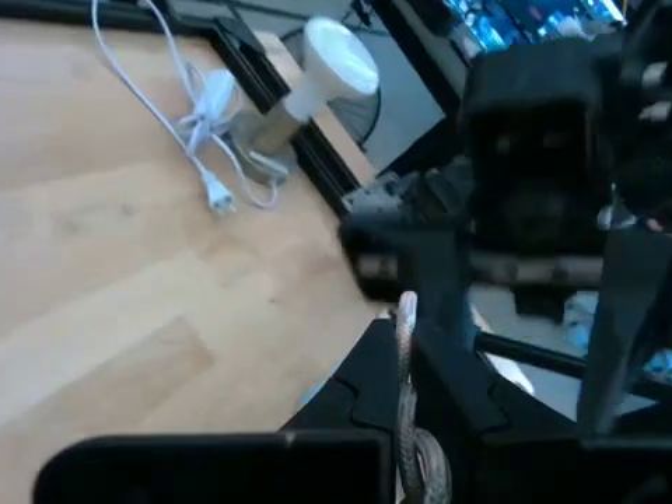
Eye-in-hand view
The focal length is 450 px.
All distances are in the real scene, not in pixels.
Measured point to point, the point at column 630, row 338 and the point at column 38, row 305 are 0.336 m apart.
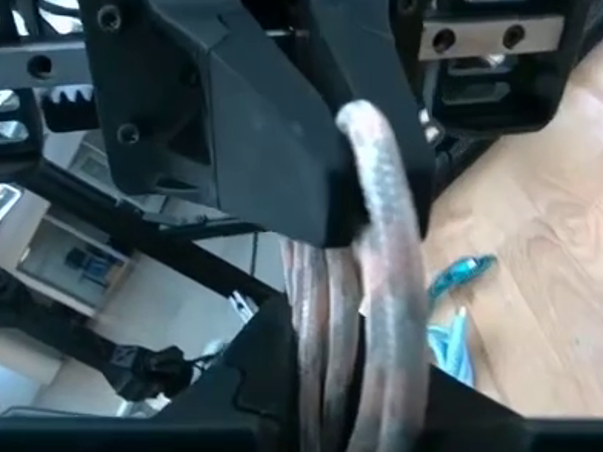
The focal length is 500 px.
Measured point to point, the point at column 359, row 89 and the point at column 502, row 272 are 0.411 m apart.
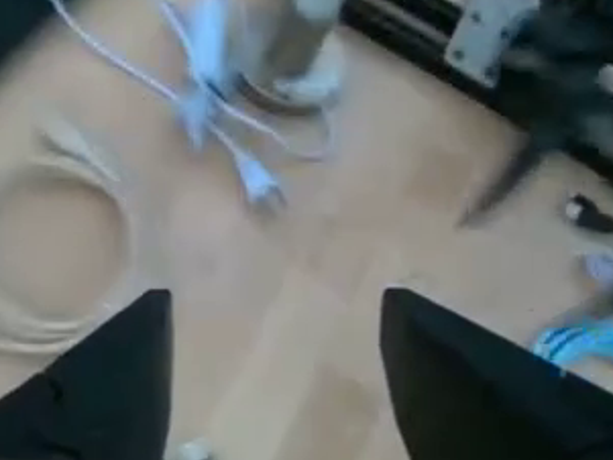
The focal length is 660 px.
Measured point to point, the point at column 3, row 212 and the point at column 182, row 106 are 0.159 m apart.
